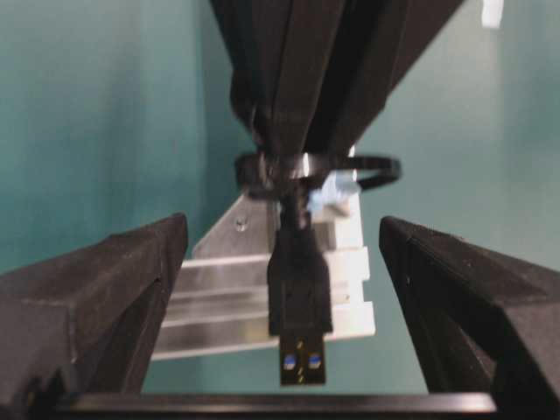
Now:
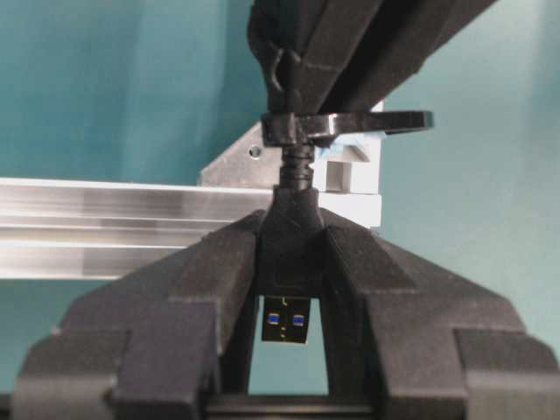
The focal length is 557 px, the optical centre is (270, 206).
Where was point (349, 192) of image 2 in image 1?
[336, 248]
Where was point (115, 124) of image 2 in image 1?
[110, 215]
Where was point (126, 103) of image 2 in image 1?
[120, 194]
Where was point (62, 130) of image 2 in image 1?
[62, 226]
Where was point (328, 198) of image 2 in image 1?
hidden
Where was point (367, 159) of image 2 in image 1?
[348, 214]
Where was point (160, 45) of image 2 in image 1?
[147, 139]
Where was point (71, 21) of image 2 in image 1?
[65, 127]
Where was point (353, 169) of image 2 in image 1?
[336, 226]
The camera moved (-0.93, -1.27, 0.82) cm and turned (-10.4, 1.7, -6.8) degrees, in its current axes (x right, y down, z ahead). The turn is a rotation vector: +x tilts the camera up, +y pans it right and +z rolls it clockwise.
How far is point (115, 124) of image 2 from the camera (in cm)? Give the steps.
In image 1: (110, 215)
Lens distortion: small
With the camera's turn undone = (110, 215) rotated by (10.4, -1.7, 6.8) degrees = (95, 92)
Disparity in y = 92 - 124 = -32 px
Pixels from centre = 92 - 206 = -114 px
Depth = (focal length * move down - pixels from centre * move ahead) / disparity = (557 * (-1.27) - (-114) * 0.82) / (-32) = (-707.39 - (-93.48)) / (-32) = -613.91 / (-32) = 19.2 cm
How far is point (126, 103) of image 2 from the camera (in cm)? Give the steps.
In image 1: (120, 194)
Lens distortion: small
With the camera's turn undone = (120, 194) rotated by (10.4, -1.7, 6.8) degrees = (107, 72)
Disparity in y = 72 - 103 = -31 px
Pixels from centre = 72 - 206 = -134 px
Depth = (focal length * move down - pixels from centre * move ahead) / disparity = (557 * (-1.27) - (-134) * 0.82) / (-31) = (-707.39 - (-109.88)) / (-31) = -597.51 / (-31) = 19.3 cm
